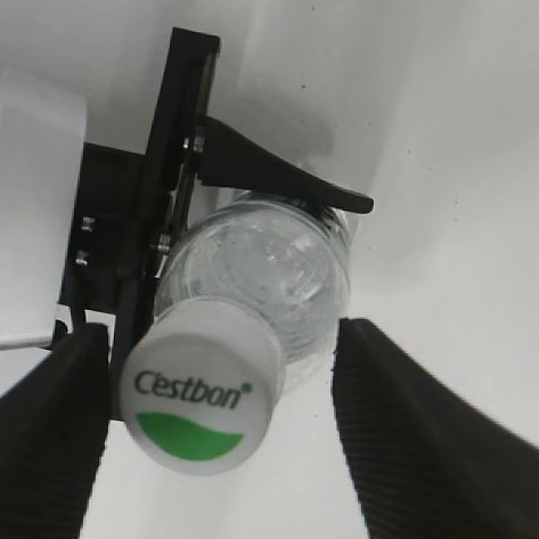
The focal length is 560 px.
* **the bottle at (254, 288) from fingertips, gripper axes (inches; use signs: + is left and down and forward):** -0.4, 0.0, 1.2
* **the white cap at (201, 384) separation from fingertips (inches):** 1.0
